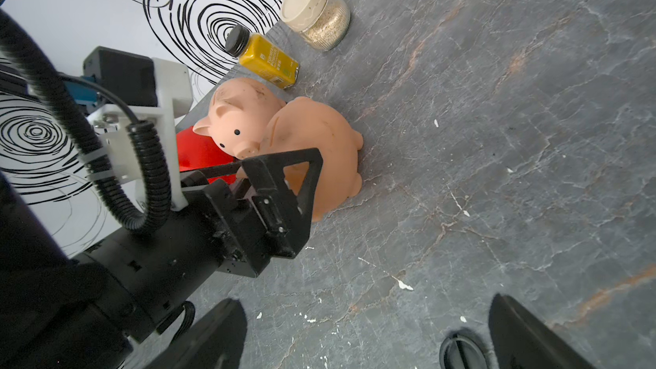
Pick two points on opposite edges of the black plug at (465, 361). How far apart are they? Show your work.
True span ≈ 3.6 cm
Endpoints: (441, 368), (486, 356)
Span in pixels = √((486 − 441)² + (368 − 356)²) = 47 px
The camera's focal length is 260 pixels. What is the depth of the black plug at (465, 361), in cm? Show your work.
Depth = focal length × true span / span in pixels = 260 × 3.6 / 47 = 19.9 cm
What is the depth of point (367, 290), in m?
0.267
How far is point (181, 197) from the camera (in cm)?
16.4
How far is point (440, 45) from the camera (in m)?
0.294
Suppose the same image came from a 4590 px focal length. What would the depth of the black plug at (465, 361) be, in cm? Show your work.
Depth = focal length × true span / span in pixels = 4590 × 3.6 / 47 = 351.6 cm
